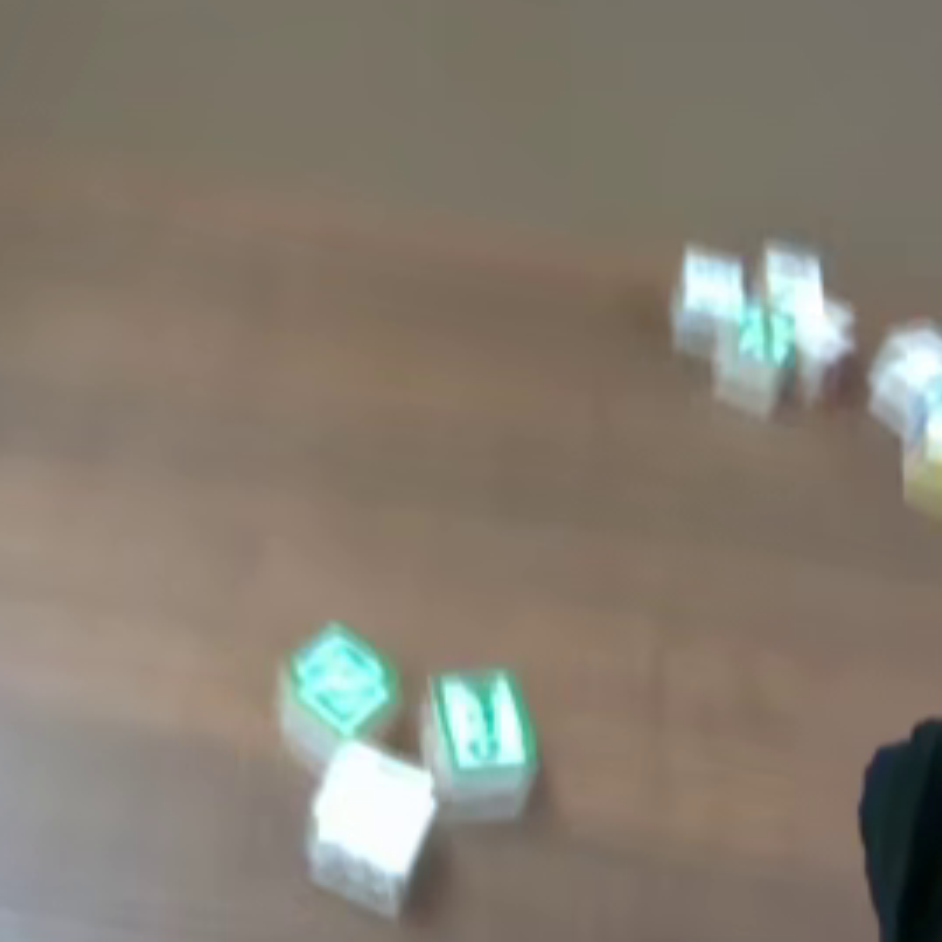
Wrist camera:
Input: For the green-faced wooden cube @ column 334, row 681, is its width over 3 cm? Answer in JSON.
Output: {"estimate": true}
